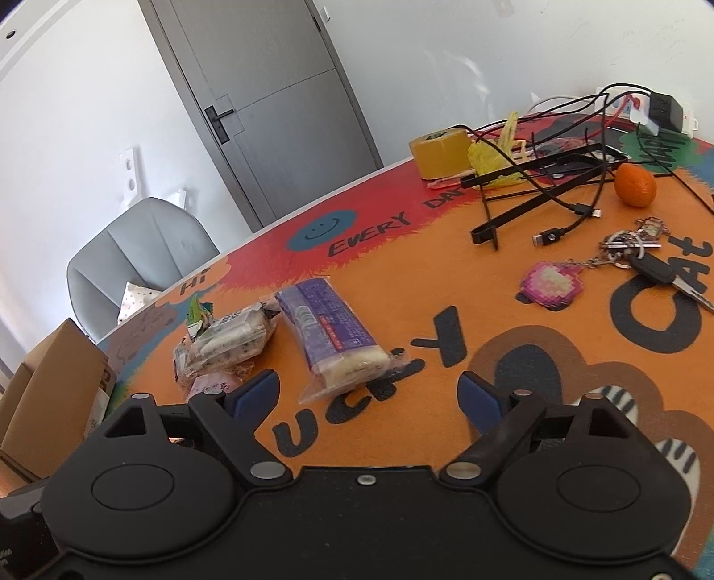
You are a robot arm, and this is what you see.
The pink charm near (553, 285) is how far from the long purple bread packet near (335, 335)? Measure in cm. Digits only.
14.4
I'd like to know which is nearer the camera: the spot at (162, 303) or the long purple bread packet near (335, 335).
long purple bread packet near (335, 335)
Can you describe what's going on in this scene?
A black gripper reaches over a brightly painted table scattered with packaged food, keys, cables, tape and a small round fruit. A grey chair and a cardboard box are off to the left. Behind the table are a white wall and a closed grey door.
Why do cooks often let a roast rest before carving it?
Resting helps the meat hold on to its juices when it is cut.
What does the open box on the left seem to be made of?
It seems to be made of brown cardboard.
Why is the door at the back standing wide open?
The door at the back isn't open; it is closed.
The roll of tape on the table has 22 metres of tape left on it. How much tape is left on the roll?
There are 22 metres of tape left on the roll.
